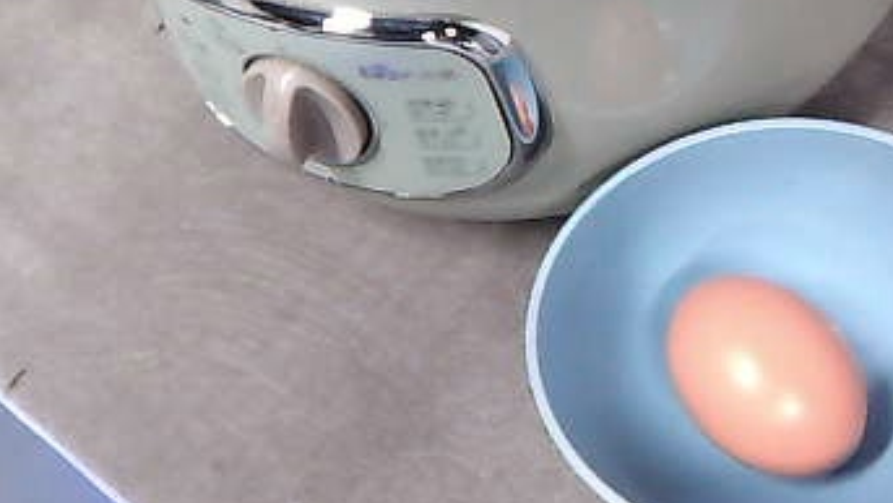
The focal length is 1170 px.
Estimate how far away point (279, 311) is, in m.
0.404
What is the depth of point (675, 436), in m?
0.332
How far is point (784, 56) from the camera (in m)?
0.319
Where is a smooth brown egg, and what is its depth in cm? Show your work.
Position in the image: (771, 373)
Endpoints: (679, 299), (852, 450)
Apparent span = sqrt((852 - 679)**2 + (450 - 299)**2) = 230 px
Real span ~ 5.8 cm
Distance = focal length * real span / apparent span = 1170 * 5.8 / 230 = 29.5 cm
